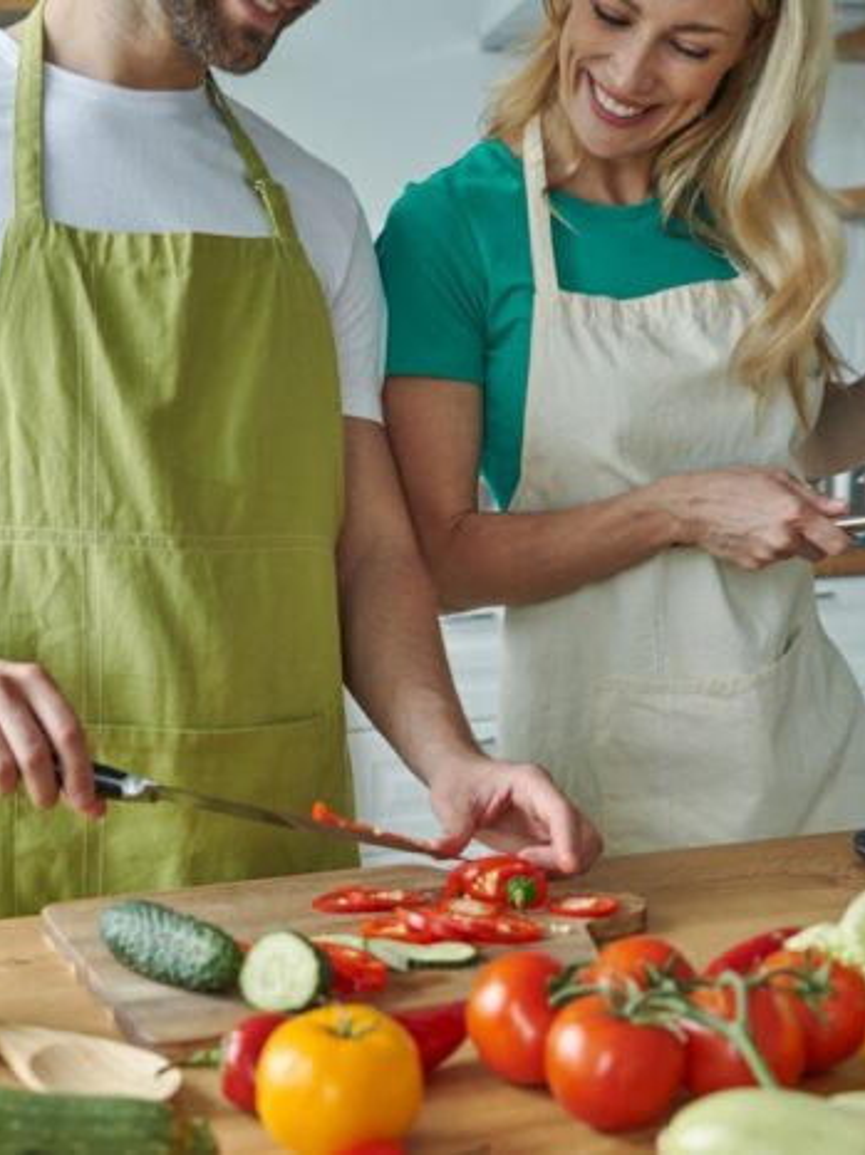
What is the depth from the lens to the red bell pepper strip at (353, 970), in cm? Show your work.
Edge pixels: (316, 941), (386, 986)
Real size across the line of sight ≈ 5.5 cm
Apparent size = √((386 - 316)² + (986 - 941)²) = 83 px
Focal length ≈ 1790 px
Depth = focal length × real size / apparent size = 1790 × 5.5 / 83 = 118.6 cm
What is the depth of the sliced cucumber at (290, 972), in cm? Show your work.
Edge pixels: (238, 974), (332, 974)
Real size across the line of sight ≈ 6.0 cm
Apparent size = 332 - 238 = 94 px
Depth = focal length × real size / apparent size = 1790 × 6.0 / 94 = 114.3 cm
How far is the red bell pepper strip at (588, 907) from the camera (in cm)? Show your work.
Edge pixels: (548, 907), (619, 907)
Real size across the line of sight ≈ 5.3 cm
Apparent size = 619 - 548 = 71 px
Depth = focal length × real size / apparent size = 1790 × 5.3 / 71 = 133.6 cm
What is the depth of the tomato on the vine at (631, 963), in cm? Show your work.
Edge pixels: (583, 971), (694, 976)
Real size across the line of sight ≈ 6.5 cm
Apparent size = √((694 - 583)² + (976 - 971)²) = 111 px
Depth = focal length × real size / apparent size = 1790 × 6.5 / 111 = 104.8 cm
